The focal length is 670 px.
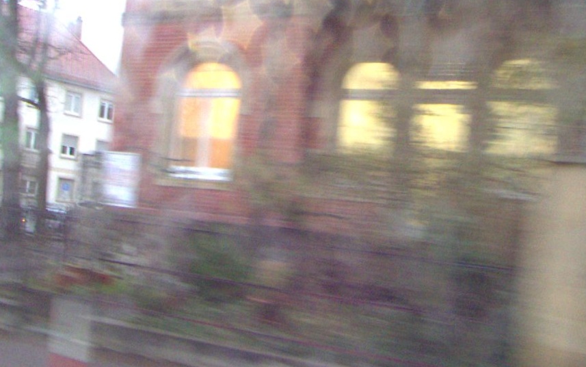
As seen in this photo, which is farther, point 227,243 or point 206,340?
point 227,243

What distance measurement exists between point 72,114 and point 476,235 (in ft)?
152

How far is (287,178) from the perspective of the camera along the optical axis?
33.5 feet

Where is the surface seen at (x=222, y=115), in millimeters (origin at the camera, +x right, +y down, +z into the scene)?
(-1422, -1293, 13616)

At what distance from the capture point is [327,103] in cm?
1234

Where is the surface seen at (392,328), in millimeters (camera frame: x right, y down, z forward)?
(1018, 1444, 6943)

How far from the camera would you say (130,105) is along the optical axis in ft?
45.6

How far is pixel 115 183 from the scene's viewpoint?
38.0 ft

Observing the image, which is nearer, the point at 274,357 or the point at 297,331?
the point at 274,357

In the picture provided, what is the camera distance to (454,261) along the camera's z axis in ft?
18.3

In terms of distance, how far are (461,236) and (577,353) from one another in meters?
1.24

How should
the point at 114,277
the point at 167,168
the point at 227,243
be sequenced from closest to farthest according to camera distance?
the point at 227,243 → the point at 114,277 → the point at 167,168

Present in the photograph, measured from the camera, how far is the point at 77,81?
4800 cm

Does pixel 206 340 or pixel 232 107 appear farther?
pixel 232 107

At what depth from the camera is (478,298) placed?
5692 millimetres

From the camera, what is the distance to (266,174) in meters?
9.79

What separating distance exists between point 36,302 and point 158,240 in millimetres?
3554

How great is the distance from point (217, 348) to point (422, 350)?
6.01ft

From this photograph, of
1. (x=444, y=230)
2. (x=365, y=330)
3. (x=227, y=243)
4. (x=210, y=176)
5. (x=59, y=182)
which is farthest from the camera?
(x=59, y=182)

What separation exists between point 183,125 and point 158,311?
287 inches

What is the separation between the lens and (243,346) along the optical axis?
6.13 meters

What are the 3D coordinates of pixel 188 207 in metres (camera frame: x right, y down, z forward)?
(-1.73, 0.39, 11.02)

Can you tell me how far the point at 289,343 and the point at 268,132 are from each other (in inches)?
187
